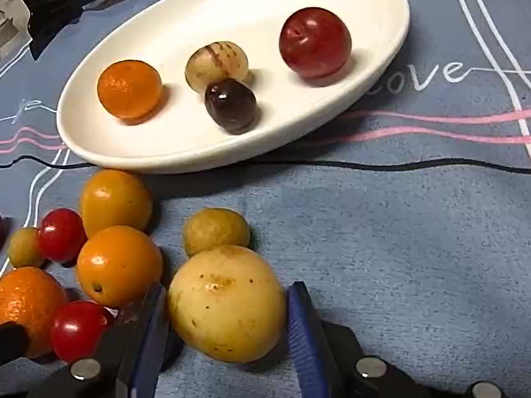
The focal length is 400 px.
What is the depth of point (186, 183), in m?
0.214
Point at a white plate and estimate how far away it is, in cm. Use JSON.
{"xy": [383, 0], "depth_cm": 23.2}
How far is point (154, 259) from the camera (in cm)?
16.6
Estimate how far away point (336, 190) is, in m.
0.174
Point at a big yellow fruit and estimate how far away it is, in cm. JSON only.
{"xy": [226, 302], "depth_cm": 10.8}
